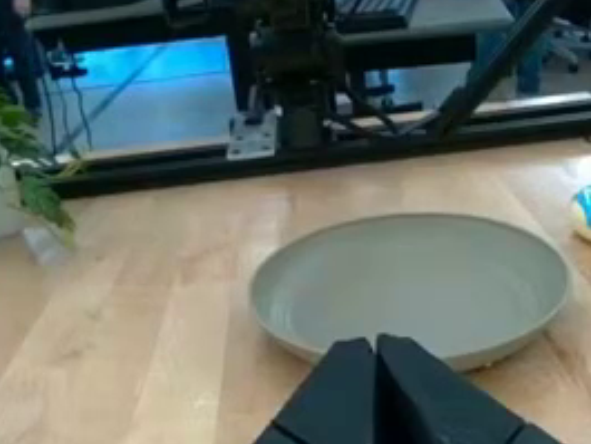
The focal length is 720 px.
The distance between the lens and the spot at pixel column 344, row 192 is 69.4 centimetres.
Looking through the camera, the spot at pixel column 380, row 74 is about 118.8 centimetres away.
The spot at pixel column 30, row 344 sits 49.4 centimetres from the camera.
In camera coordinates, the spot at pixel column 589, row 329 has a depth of 42.5 centimetres.
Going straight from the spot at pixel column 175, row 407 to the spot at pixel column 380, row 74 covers 87.9 centimetres.
